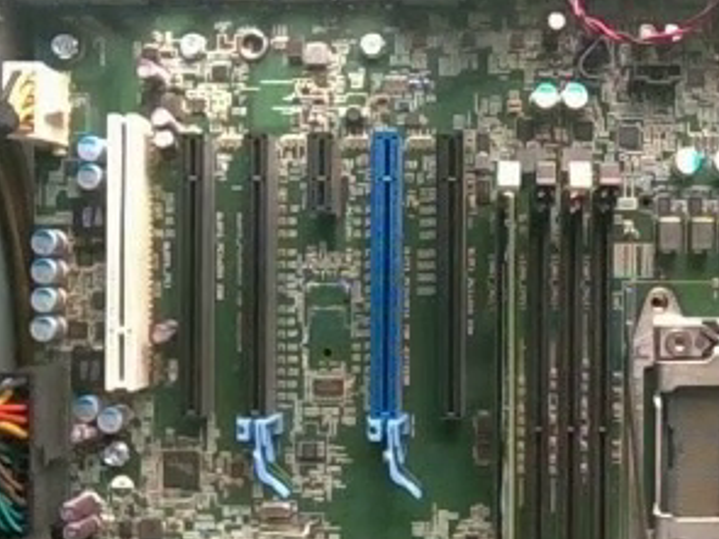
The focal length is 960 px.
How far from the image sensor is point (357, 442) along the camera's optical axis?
0.313m

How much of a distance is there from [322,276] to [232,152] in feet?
0.164

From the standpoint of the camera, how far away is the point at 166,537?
1.051 feet

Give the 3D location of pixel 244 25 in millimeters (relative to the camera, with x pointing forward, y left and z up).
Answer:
(321, 36, 79)

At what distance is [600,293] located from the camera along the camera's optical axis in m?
0.302

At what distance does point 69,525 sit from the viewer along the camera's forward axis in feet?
1.027

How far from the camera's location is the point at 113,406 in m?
0.321

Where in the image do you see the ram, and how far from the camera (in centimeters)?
(508, 393), 30.1 centimeters

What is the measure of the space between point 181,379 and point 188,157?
0.229 ft

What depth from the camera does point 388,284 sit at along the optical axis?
305 mm

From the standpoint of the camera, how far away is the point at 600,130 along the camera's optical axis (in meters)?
0.305

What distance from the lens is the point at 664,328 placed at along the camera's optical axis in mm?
297

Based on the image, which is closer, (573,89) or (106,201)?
(573,89)

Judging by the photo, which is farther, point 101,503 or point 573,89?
point 101,503

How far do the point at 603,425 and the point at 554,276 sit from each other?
1.98 inches

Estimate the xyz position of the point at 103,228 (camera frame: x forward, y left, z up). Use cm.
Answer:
(32.4, 8.1, 1.3)

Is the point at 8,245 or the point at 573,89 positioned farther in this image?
the point at 8,245

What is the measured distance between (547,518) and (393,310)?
0.083 meters
